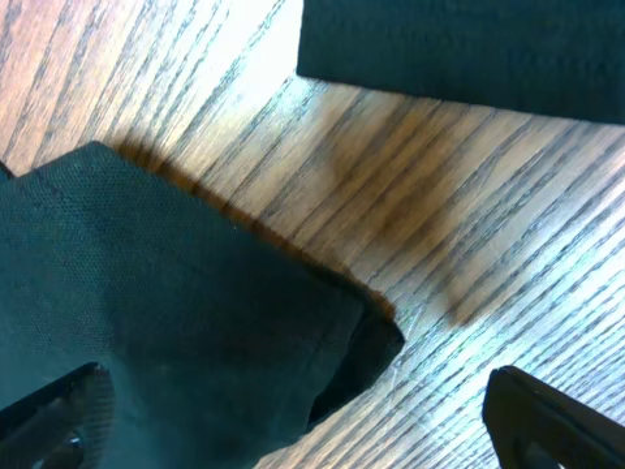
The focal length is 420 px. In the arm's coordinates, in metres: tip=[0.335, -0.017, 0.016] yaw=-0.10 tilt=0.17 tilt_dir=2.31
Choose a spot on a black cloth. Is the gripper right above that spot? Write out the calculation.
Black cloth: pixel (65, 266)
Going straight down, the gripper lands at: (305, 350)
Error right in the image ≈ -0.062 m
Error up in the image ≈ 0.020 m
Image right, in the arm's axes = (cos(yaw), sin(yaw)) = (cos(-0.10), sin(-0.10)) = (0.995, -0.100)
Image up, in the arm's axes = (-sin(yaw), cos(yaw)) = (0.100, 0.995)
Move = error right · image right + error up · image up = -0.062 · (0.995, -0.100) + 0.020 · (0.100, 0.995) = (-0.060, 0.026) m
Goal = tip + move = (0.335, -0.017) + (-0.060, 0.026) = (0.275, 0.009) m
Length of the move = √((-0.060)² + 0.026²) = 0.065 m
Lined up (within 0.02 m)? 0.065 ≥ 0.02, so no
